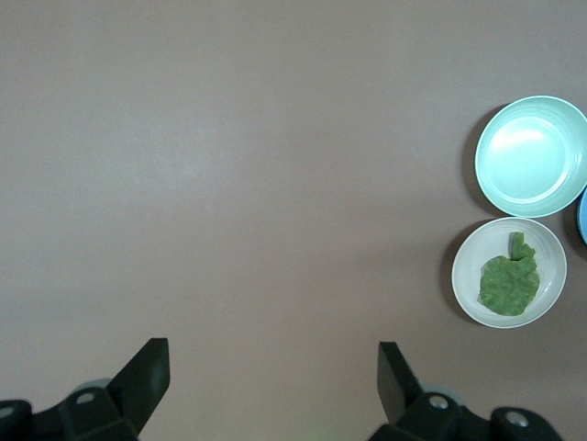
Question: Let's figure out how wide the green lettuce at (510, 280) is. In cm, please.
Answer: 12.8 cm.

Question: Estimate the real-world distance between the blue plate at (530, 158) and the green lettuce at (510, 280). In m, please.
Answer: 0.213 m.

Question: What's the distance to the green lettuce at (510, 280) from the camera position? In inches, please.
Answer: 24.6 in.

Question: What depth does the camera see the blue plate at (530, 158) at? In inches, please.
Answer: 23.5 in.

